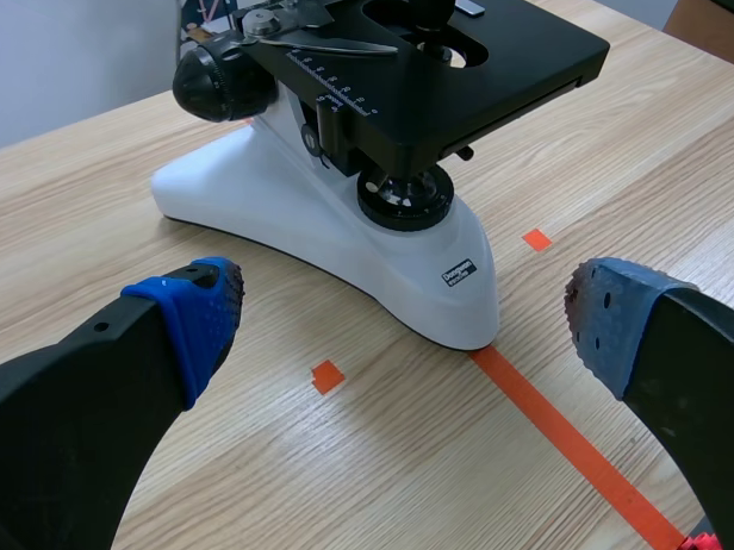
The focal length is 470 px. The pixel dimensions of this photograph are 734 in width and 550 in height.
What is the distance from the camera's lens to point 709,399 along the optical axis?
8.0 cm

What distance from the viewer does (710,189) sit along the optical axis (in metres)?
0.448

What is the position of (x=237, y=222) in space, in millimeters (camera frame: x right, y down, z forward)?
(-101, -42, 368)

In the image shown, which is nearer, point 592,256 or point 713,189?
point 592,256

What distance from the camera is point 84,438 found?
2.87 inches

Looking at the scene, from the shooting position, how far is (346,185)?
12.67 inches

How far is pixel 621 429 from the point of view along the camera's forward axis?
0.996 ft

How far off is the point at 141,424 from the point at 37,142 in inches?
20.50

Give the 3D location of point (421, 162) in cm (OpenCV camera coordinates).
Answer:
(2.3, -4.7, 19.7)

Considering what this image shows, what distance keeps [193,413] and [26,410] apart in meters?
0.263

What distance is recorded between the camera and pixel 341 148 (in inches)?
8.71

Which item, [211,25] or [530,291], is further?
[211,25]

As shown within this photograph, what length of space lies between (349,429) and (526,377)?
0.128 m

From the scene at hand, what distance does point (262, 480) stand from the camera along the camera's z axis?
0.924 feet

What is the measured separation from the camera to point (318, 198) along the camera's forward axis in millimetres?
338

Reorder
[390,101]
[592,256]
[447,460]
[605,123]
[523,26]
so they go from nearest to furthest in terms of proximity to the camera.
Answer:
[390,101] < [523,26] < [447,460] < [592,256] < [605,123]

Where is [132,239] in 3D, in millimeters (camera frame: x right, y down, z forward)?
(-200, -30, 399)

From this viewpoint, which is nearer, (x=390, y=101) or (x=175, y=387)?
(x=175, y=387)

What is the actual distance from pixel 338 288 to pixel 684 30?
1.110 m

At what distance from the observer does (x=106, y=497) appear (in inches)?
3.11

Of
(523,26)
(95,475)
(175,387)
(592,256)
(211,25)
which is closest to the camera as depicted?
(95,475)

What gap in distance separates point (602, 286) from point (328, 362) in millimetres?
248

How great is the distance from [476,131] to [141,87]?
4.813 ft
